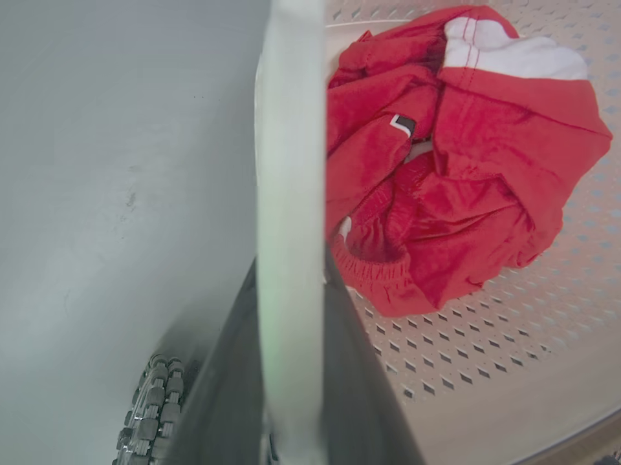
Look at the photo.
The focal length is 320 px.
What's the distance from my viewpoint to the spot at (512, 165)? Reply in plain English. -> The spot at (512, 165) appears at a camera distance of 8.0 inches.
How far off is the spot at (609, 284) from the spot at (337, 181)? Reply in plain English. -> The distance from the spot at (337, 181) to the spot at (609, 284) is 9.3 inches.
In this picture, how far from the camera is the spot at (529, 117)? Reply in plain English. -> The camera sees the spot at (529, 117) at a depth of 7.9 inches.
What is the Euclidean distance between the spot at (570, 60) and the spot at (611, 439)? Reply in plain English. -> A straight line from the spot at (570, 60) to the spot at (611, 439) would be 8.4 inches long.
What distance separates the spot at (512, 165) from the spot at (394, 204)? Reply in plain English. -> A straight line from the spot at (512, 165) to the spot at (394, 204) would be 3.0 inches long.
